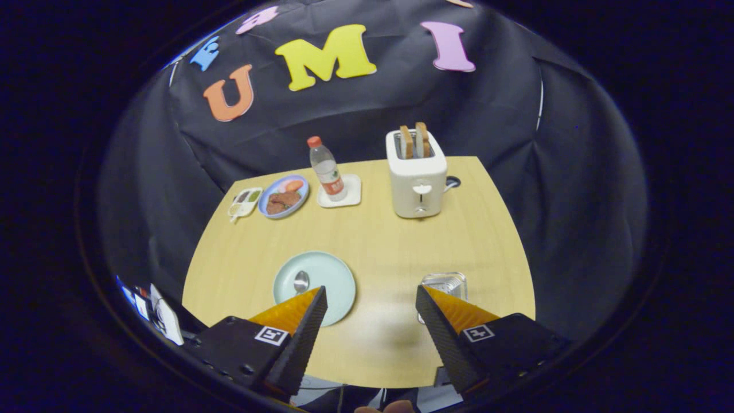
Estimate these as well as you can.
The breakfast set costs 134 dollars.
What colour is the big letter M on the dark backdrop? The letter M is yellow.
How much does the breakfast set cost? The breakfast set costs 134 dollars.
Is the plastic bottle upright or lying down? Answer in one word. Upright
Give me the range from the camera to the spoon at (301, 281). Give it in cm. Approximately 37.8 centimeters
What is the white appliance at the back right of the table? A toaster
